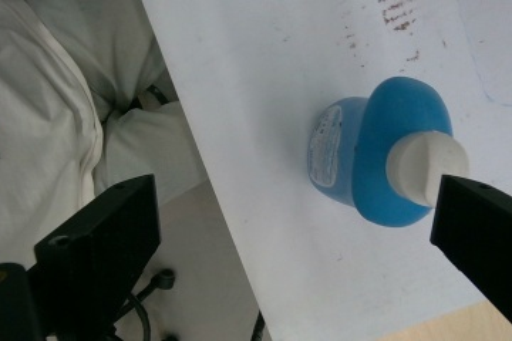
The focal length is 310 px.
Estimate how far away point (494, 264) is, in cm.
7.7
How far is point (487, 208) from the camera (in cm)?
7.7
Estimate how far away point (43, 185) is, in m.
0.368
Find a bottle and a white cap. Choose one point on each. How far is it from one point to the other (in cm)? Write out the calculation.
Bottle: pixel (383, 151), depth ≈ 15.3 cm
White cap: pixel (427, 155), depth ≈ 13.1 cm
Difference across the image ≈ 1.1 cm
Depth difference = 15.3 − 13.1 = 2.2 cm
Straight-line distance = √(difference across the image² + depth difference²) = √(1.1² + 2.2²) = 2.5 cm
